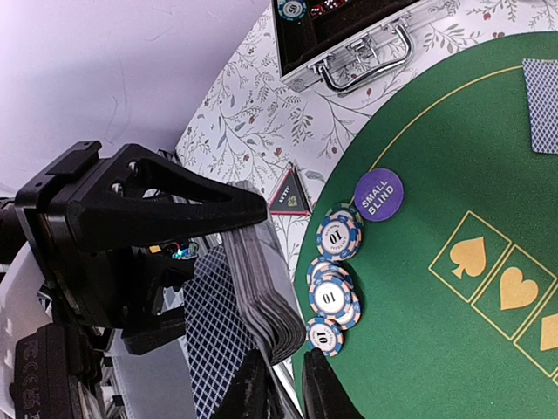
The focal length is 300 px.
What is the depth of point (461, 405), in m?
0.16
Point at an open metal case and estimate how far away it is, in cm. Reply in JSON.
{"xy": [349, 44], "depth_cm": 26.9}
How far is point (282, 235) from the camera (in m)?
0.32
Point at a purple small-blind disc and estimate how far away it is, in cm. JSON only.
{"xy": [379, 195], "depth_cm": 24.6}
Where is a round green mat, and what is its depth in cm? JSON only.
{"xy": [453, 157], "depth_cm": 21.0}
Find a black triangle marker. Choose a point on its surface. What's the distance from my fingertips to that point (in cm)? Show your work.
Where the fingertips would meet: at (284, 360), depth ~ 9.3 cm
Black triangle marker: at (289, 195), depth ~ 31.8 cm
Forward = object depth - fingertip depth = 31.8 - 9.3 = 22.5 cm
Right of the fingertips ~ 0.8 cm
Down from the fingertips ~ -6.6 cm
Distance = sqrt(forward**2 + right**2 + down**2) = sqrt(22.5**2 + 0.8**2 + (-6.6)**2) = 23.5 cm
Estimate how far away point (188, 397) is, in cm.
37.6
